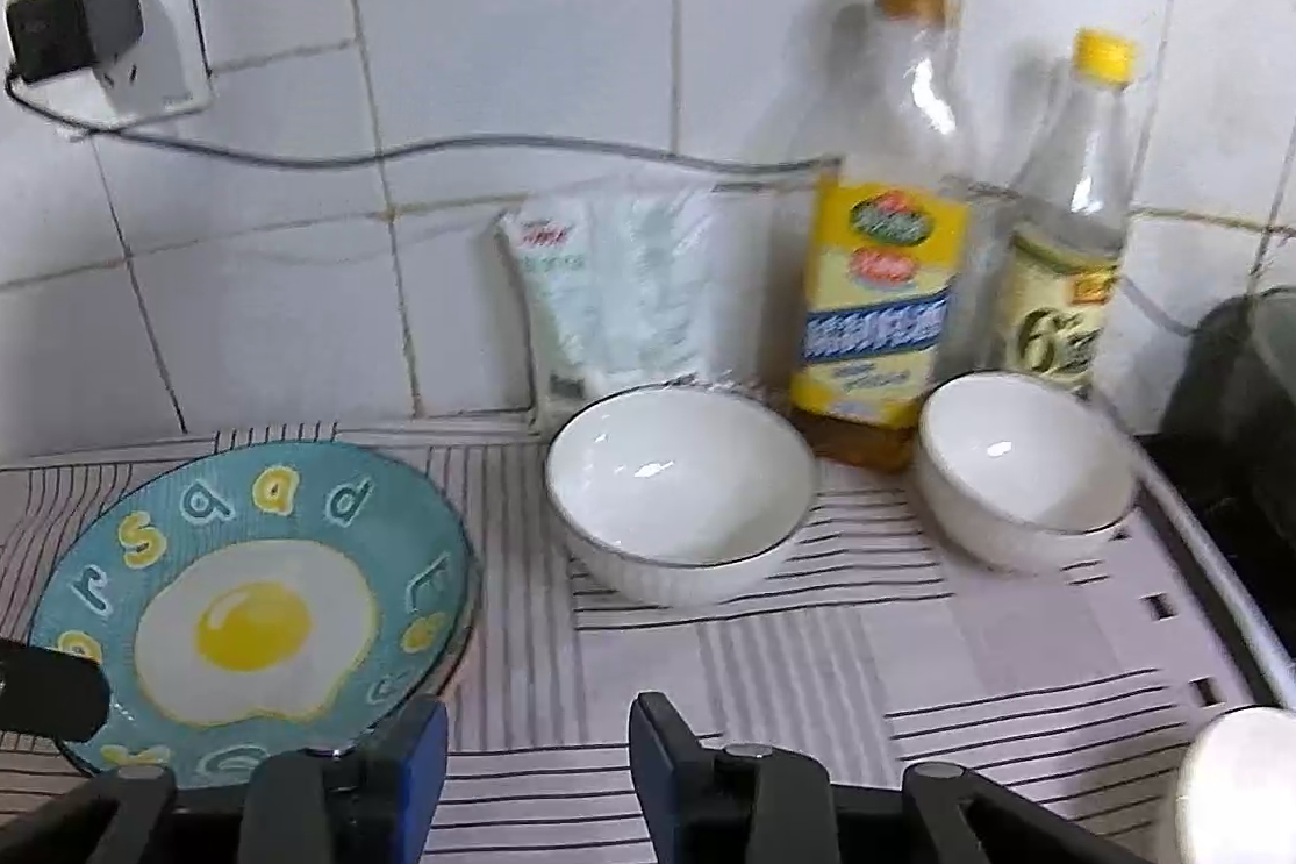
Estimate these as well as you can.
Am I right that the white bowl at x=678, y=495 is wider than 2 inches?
Yep.
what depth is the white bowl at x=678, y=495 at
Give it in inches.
16
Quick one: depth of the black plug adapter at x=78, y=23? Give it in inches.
11
